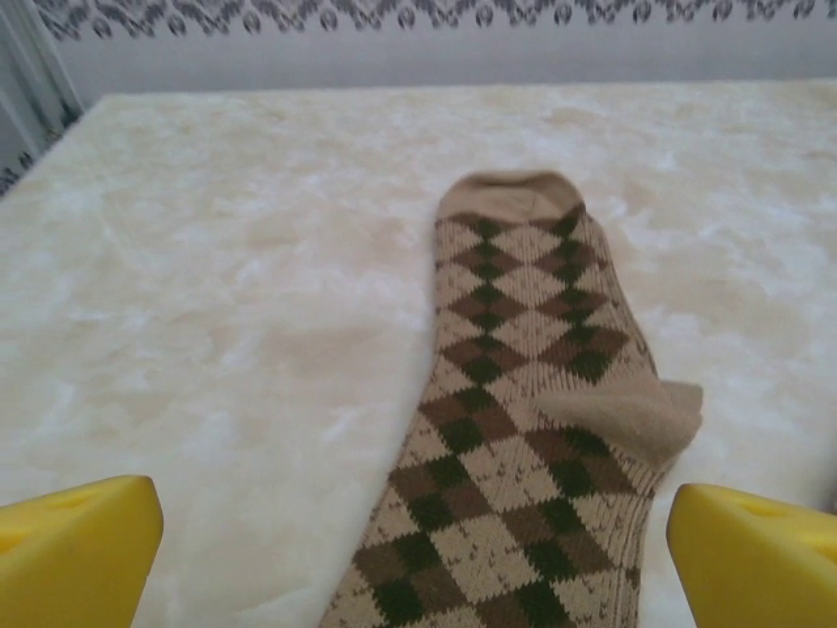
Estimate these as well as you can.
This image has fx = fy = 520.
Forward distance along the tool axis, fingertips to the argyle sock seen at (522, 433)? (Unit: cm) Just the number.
7.4

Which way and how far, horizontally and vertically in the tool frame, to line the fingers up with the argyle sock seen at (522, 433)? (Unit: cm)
3.8 right, 4.2 down

